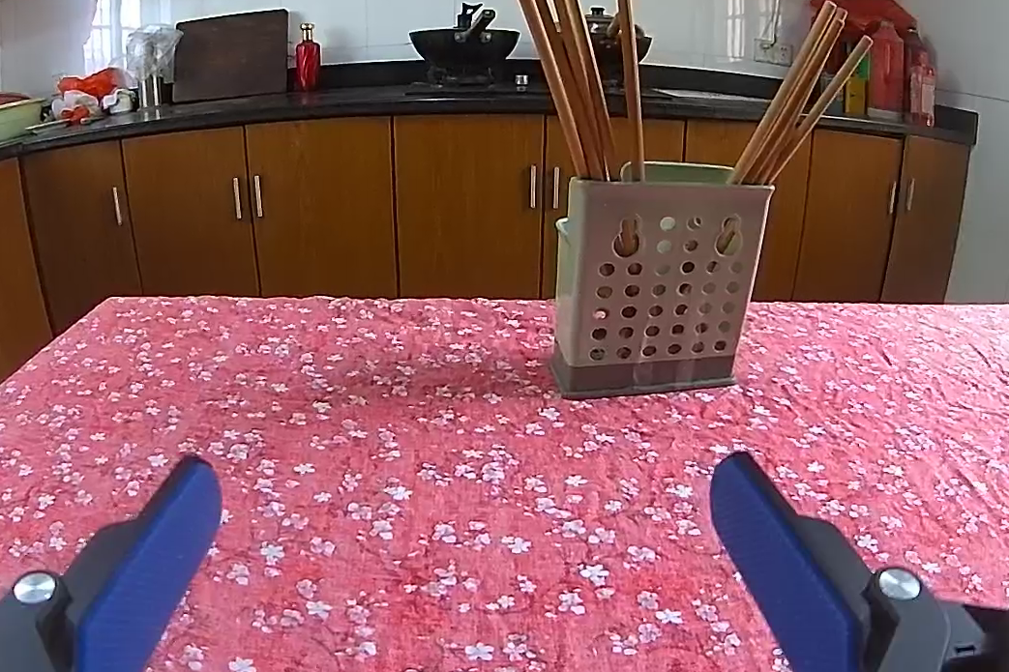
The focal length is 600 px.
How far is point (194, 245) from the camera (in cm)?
151.1
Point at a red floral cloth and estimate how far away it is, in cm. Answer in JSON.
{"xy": [467, 637], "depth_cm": 21.0}
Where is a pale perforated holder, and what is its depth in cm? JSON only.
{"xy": [661, 257], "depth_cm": 35.0}
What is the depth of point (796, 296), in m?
1.651
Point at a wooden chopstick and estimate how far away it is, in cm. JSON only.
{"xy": [537, 13], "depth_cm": 28.0}
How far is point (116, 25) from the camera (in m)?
1.784
